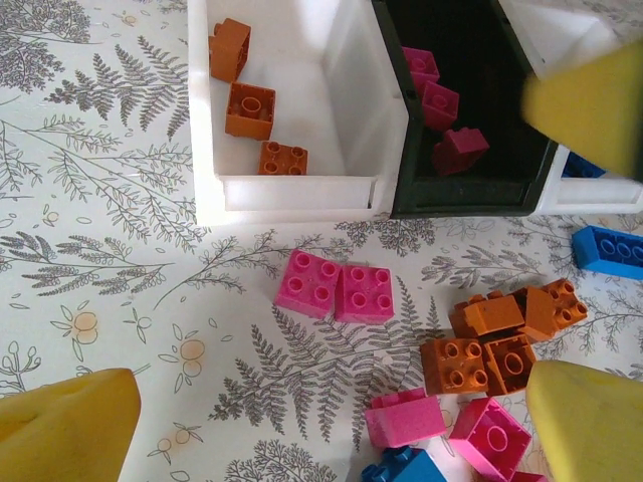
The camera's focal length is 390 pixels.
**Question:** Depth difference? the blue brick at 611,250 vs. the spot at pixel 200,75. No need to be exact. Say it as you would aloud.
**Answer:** eleven centimetres

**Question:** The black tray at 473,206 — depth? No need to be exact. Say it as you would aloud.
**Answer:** twenty-seven centimetres

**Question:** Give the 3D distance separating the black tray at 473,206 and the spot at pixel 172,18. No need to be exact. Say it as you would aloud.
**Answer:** twenty-eight centimetres

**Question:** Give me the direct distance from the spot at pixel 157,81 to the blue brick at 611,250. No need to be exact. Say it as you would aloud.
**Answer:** thirty-eight centimetres

